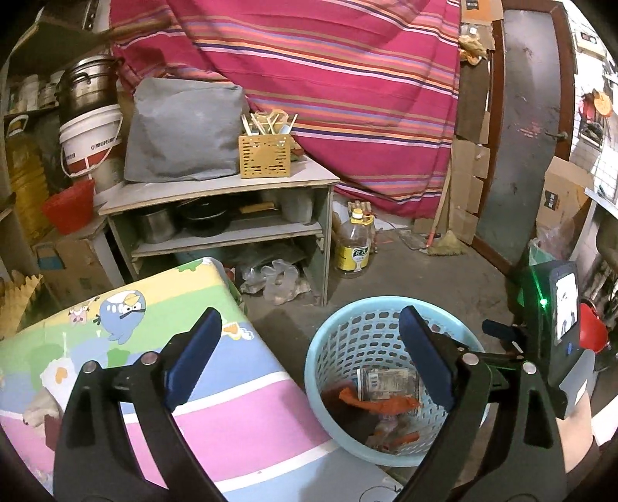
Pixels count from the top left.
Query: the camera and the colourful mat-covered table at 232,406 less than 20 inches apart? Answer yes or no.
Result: Yes
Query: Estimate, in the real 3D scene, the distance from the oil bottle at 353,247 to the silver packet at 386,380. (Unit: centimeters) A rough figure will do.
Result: Around 74 centimeters
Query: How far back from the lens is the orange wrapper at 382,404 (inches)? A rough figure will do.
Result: Around 12 inches
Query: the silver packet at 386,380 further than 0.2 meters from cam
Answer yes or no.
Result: Yes
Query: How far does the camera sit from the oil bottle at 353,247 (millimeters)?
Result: Around 1068 millimeters
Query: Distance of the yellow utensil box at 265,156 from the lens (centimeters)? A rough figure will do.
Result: Around 65 centimeters
